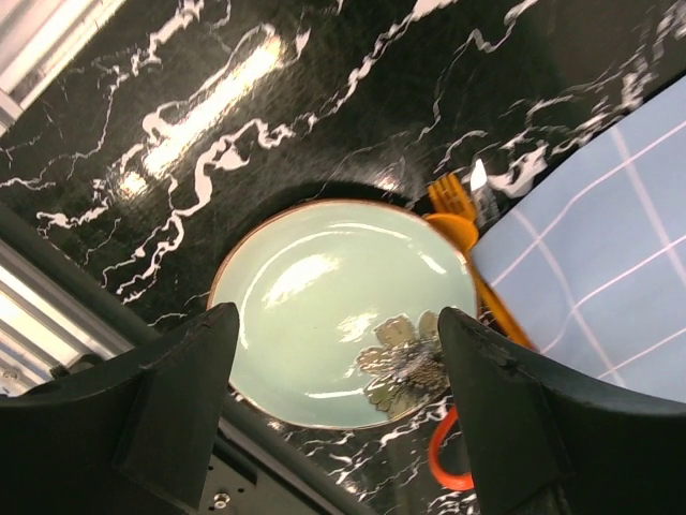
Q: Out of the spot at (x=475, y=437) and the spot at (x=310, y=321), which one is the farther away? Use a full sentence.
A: Of the spot at (x=475, y=437) and the spot at (x=310, y=321), the one with the larger depth is the spot at (x=310, y=321).
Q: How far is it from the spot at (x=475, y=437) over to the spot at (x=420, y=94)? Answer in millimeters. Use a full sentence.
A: The spot at (x=475, y=437) and the spot at (x=420, y=94) are 215 millimetres apart.
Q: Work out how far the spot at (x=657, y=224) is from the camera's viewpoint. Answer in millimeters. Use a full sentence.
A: The spot at (x=657, y=224) sits 306 millimetres from the camera.
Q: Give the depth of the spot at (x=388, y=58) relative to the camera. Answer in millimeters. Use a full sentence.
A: The distance between the lens and the spot at (x=388, y=58) is 255 millimetres.
